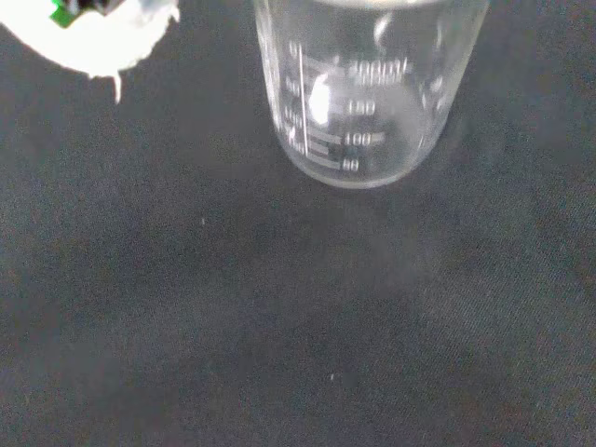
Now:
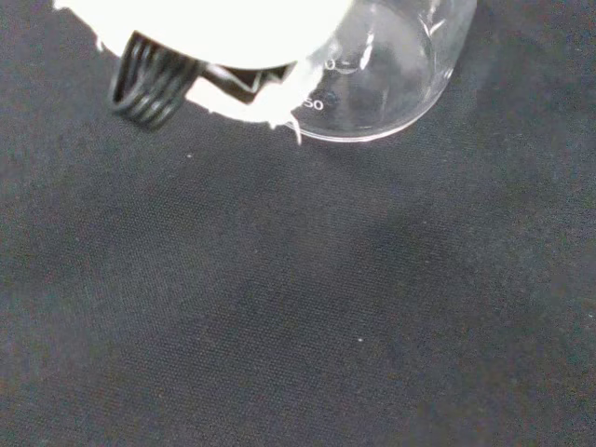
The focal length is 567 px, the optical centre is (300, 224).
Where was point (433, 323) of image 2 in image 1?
[389, 369]
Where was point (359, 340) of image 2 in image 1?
[329, 382]
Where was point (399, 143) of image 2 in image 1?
[370, 213]
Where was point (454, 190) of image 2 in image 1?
[413, 255]
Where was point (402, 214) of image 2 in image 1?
[369, 275]
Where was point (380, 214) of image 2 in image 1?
[351, 275]
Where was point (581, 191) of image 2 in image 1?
[518, 258]
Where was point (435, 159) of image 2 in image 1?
[398, 228]
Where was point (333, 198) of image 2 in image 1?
[313, 260]
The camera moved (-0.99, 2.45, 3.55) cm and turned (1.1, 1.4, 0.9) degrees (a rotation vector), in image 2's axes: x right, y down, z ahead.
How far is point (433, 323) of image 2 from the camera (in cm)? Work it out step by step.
Match in image 1: (389, 369)
Lens distortion: small
Without the rotation = (389, 369) rotated by (-1.1, -1.4, -0.9) degrees = (378, 379)
Shift in y = 379 - 323 = 56 px
Pixels from centre = 379 - 224 = 155 px
Depth = (focal length · move down - pixels from centre · move ahead) / shift = (567 · 2.45 - 155 · 3.55) / 56 = (1389.15 - 550.25) / 56 = 838.9 / 56 = 15.0 cm
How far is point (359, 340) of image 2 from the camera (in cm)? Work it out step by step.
Match in image 1: (329, 382)
Lens distortion: small
Without the rotation = (329, 382) rotated by (-1.1, -1.4, -0.9) degrees = (318, 393)
Shift in y = 393 - 340 = 53 px
Pixels from centre = 393 - 224 = 169 px
Depth = (focal length · move down - pixels from centre · move ahead) / shift = (567 · 2.45 - 169 · 3.55) / 53 = (1389.15 - 599.95) / 53 = 789.2 / 53 = 14.9 cm
